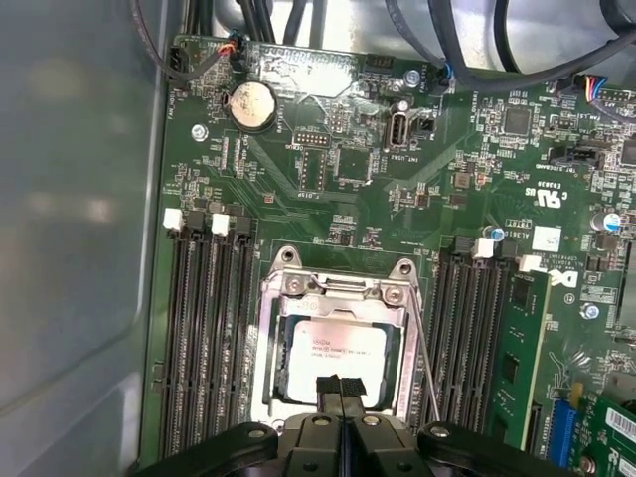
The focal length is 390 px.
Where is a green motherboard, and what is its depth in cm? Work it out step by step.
Position in the image: (361, 163)
Endpoints: (156, 254), (629, 254)
Size in the image = 629 − 156 = 473 px
Physical size ≈ 23.0 cm
Distance from the camera = focal length × physical size ÷ size in the image = 390 × 23.0 ÷ 473 = 19.0 cm
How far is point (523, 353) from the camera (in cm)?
16.8
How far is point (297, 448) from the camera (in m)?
0.099
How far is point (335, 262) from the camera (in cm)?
19.0
